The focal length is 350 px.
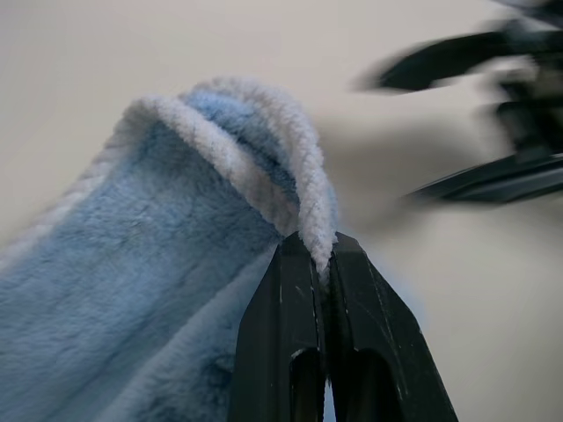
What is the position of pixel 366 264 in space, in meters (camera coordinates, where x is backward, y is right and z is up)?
(-0.072, 0.017, -0.011)

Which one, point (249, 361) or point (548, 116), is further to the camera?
point (548, 116)

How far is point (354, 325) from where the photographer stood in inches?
2.42

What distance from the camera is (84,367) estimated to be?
108mm

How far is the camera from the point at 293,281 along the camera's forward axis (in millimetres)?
68

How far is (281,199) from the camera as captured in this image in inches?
3.88

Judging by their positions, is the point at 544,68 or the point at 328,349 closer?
the point at 328,349

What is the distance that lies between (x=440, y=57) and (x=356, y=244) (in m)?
0.155

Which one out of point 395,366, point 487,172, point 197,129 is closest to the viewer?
point 395,366

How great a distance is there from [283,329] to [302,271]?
0.014m

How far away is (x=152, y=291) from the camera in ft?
0.361

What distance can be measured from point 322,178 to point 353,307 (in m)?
0.032

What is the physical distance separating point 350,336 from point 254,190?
0.050 m

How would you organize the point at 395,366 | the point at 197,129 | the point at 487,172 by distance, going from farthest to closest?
1. the point at 487,172
2. the point at 197,129
3. the point at 395,366

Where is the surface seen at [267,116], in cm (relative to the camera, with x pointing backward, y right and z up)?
(-9.5, -0.4, 2.6)

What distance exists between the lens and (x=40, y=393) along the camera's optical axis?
0.108 metres

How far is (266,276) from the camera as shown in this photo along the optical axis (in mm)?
71

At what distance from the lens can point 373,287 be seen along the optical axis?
0.224 ft

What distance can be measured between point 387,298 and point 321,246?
17 millimetres

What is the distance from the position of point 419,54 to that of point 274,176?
134 millimetres

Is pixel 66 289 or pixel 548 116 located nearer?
pixel 66 289

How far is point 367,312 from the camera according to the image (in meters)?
0.064

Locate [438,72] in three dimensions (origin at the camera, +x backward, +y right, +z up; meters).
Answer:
(-0.189, 0.085, 0.076)
